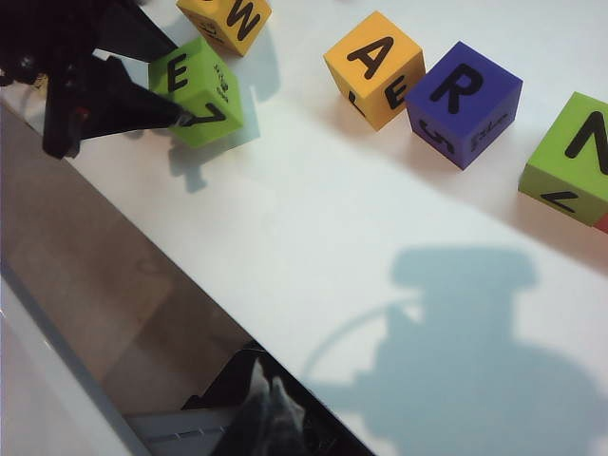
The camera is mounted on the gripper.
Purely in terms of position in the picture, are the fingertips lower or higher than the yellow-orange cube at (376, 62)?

Lower.

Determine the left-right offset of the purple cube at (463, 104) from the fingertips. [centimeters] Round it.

10 centimeters right.

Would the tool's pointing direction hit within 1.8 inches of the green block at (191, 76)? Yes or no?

No.

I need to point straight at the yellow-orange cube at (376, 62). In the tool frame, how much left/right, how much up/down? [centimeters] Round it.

5 centimeters right, then 2 centimeters up.

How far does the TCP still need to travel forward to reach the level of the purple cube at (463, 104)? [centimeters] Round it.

21 centimeters.

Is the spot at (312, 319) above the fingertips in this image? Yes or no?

Yes.

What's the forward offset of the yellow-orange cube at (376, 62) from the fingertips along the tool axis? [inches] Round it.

10 inches.

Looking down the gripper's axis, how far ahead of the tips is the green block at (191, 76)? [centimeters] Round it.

26 centimeters.

